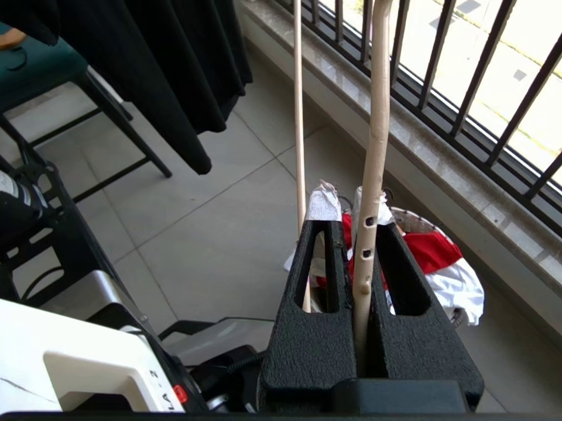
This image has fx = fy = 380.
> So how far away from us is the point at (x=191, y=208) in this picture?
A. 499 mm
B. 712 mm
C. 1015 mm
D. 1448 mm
D
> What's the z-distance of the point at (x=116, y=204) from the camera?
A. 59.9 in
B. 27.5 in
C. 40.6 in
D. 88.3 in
A
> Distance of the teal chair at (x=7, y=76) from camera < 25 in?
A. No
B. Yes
A
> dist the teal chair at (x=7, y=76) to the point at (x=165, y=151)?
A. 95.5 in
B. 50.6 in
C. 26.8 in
C
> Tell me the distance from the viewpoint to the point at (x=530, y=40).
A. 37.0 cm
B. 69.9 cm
B
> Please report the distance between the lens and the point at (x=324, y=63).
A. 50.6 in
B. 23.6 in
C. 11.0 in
A
